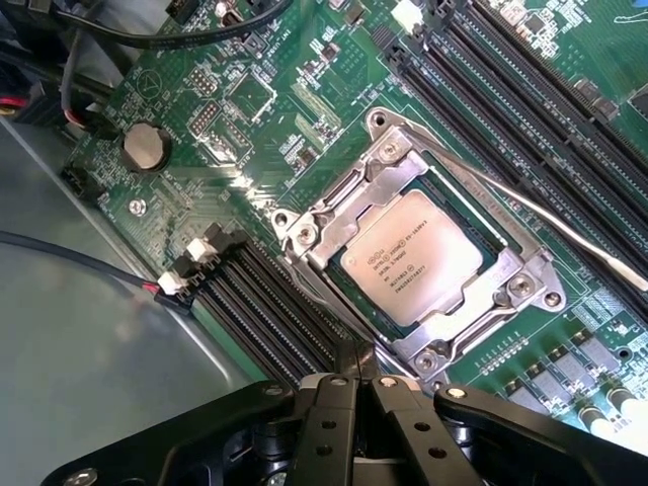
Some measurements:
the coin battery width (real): 0.022 metres
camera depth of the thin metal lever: 0.124 metres
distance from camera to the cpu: 0.150 metres
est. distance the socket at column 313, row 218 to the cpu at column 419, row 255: 0.044 metres
